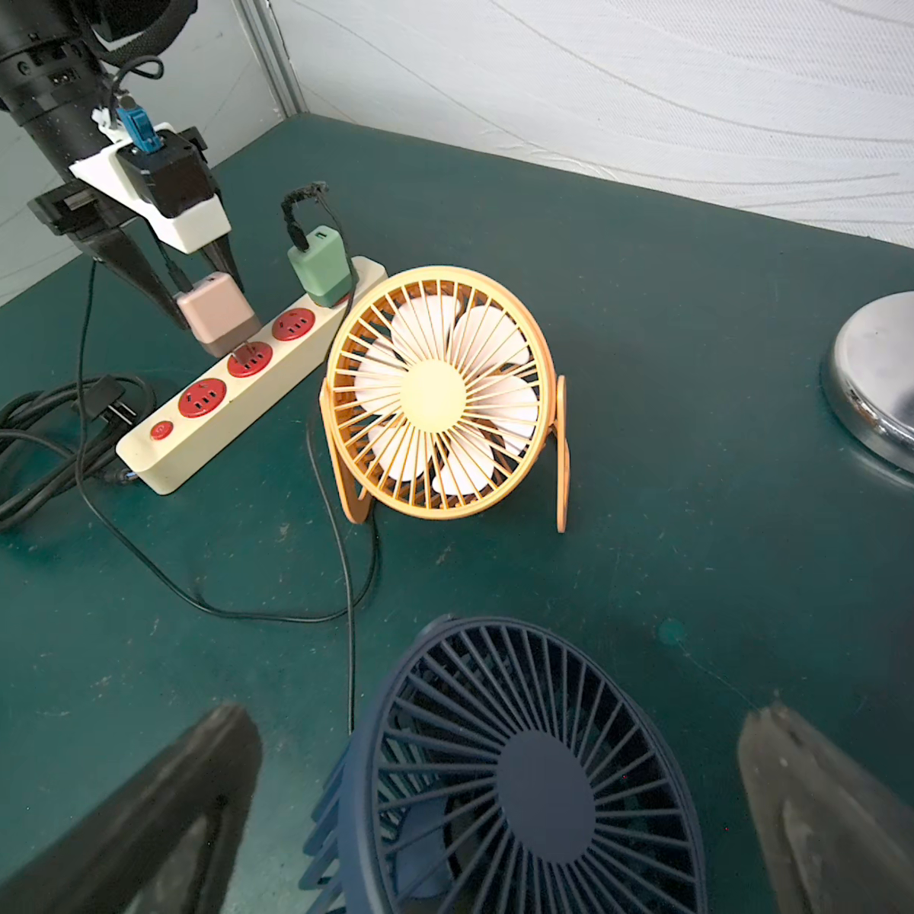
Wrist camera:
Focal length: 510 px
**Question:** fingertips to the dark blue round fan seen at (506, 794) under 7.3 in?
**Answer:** yep

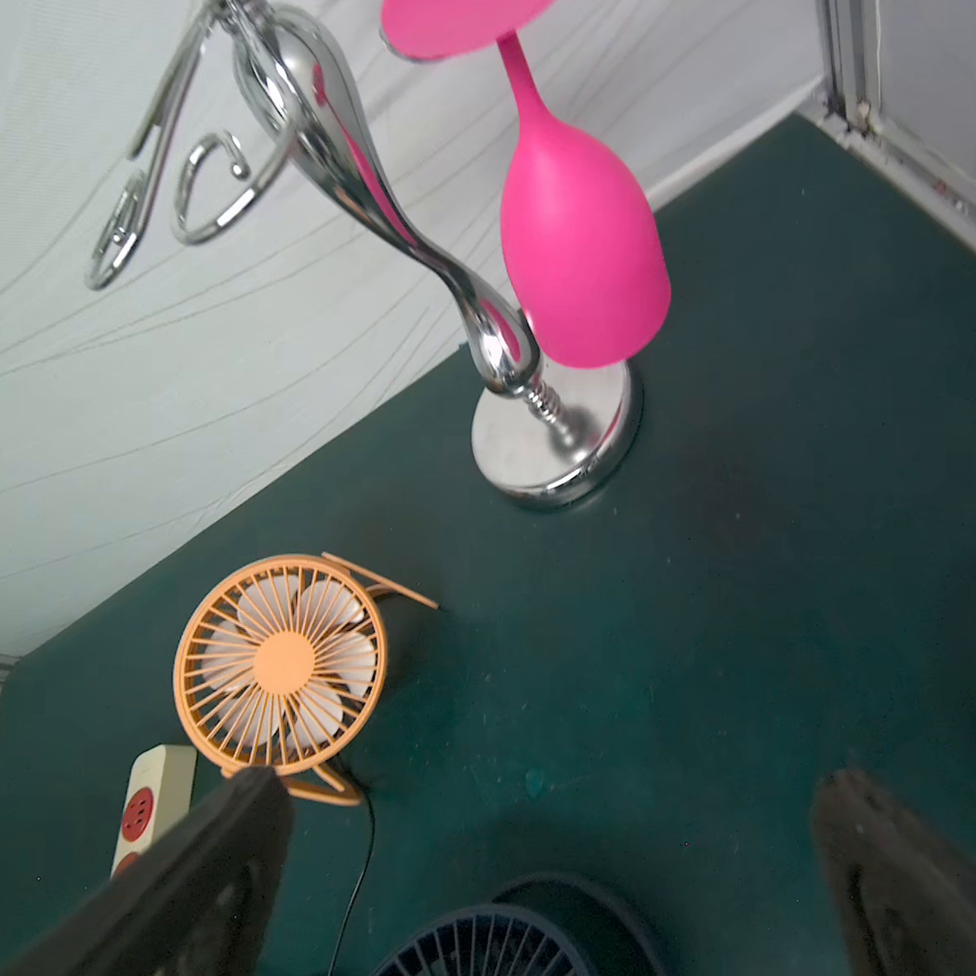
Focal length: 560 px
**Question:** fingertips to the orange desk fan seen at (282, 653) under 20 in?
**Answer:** yep

